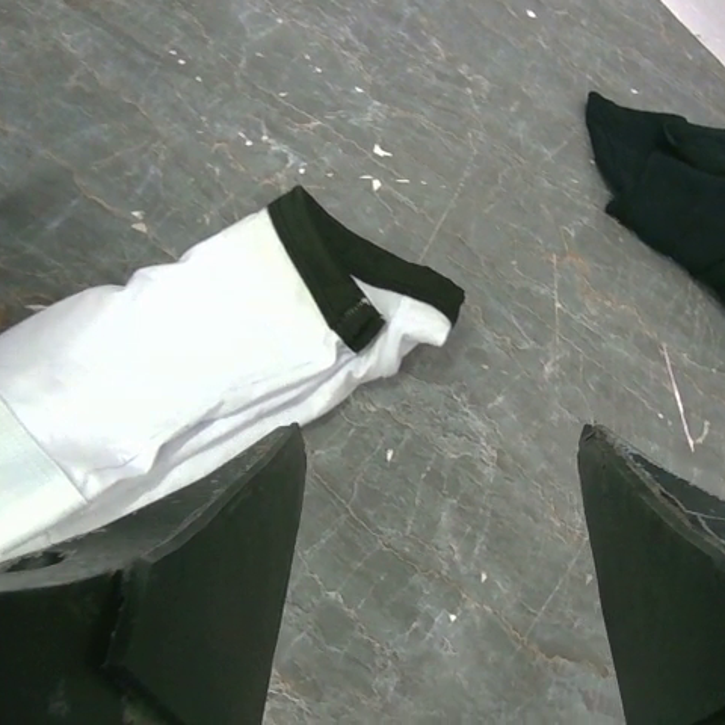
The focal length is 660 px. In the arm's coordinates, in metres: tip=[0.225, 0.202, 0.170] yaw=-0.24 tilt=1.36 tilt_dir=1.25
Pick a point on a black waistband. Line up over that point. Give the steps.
Black waistband: at (333, 256)
Going straight down, the gripper lands at: (311, 554)
Error right in the image ≈ -0.009 m (measured parallel to the ground, though from here the point appears right of the landing spot)
Error up in the image ≈ 0.133 m
Image right, in the arm's axes = (cos(yaw), sin(yaw)) = (cos(-0.24), sin(-0.24)) = (0.971, -0.238)
Image up, in the arm's axes = (-sin(yaw), cos(yaw)) = (0.238, 0.971)
Move = error right · image right + error up · image up = -0.009 · (0.971, -0.238) + 0.133 · (0.238, 0.971) = (0.023, 0.131) m
New position = tip + move = (0.225, 0.202) + (0.023, 0.131) = (0.248, 0.333) m
Length of the move = √(0.023² + 0.131²) = 0.133 m
Lined up before moving (within 0.02 m)? 0.133 ≥ 0.02, so no
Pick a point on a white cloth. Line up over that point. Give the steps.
White cloth: at (124, 391)
Going straight down, the gripper lands at: (311, 554)
Error right in the image ≈ -0.084 m
Error up in the image ≈ 0.055 m
Image right, in the arm's axes = (cos(yaw), sin(yaw)) = (cos(-0.24), sin(-0.24)) = (0.971, -0.238)
Image up, in the arm's axes = (-sin(yaw), cos(yaw)) = (0.238, 0.971)
Move = error right · image right + error up · image up = -0.084 · (0.971, -0.238) + 0.055 · (0.238, 0.971) = (-0.068, 0.073) m
New position = tip + move = (0.225, 0.202) + (-0.068, 0.073) = (0.157, 0.275) m
Length of the move = √((-0.068)² + 0.073²) = 0.100 m
Lined up before moving (within 0.02 m)? 0.100 ≥ 0.02, so no
